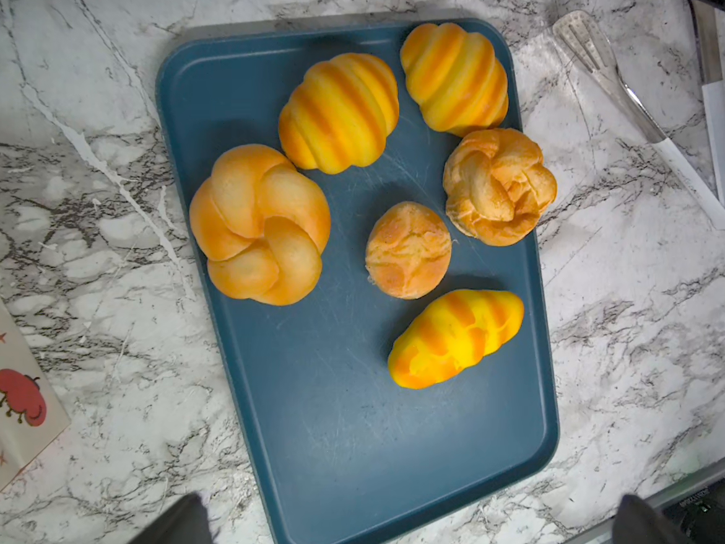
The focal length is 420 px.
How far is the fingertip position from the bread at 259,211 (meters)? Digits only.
0.200
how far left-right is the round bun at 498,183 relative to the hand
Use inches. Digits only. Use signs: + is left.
-2.8
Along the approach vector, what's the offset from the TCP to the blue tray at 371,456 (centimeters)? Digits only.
18.5
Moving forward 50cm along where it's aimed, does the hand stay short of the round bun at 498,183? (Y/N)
N
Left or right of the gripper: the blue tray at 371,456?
left
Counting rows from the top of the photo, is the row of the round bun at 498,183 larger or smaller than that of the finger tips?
smaller
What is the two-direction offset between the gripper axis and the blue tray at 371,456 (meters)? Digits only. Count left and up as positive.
(0.025, -0.191)
